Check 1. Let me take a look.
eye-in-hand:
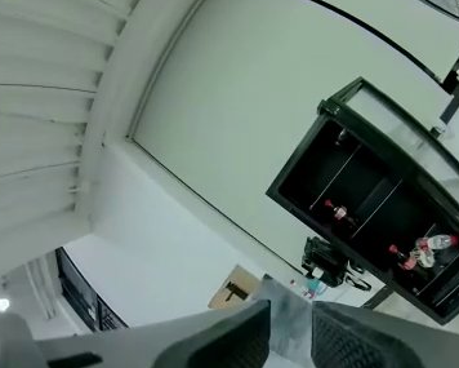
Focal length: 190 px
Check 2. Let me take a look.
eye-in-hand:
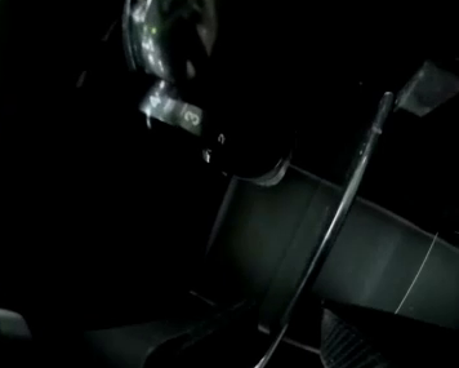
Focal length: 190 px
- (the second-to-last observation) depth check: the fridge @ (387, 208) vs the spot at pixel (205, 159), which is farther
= spot at pixel (205, 159)
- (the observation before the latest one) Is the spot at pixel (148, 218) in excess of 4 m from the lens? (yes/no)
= no
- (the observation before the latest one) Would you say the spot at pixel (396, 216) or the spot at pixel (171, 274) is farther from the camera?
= spot at pixel (171, 274)
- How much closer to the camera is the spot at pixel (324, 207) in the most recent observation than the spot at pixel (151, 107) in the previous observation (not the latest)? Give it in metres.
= 1.62
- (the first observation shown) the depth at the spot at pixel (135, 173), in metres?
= 1.77
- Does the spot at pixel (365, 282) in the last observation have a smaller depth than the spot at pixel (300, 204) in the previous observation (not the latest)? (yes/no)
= yes
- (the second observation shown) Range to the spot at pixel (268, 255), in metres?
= 0.29
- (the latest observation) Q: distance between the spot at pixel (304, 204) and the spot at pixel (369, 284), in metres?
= 0.16
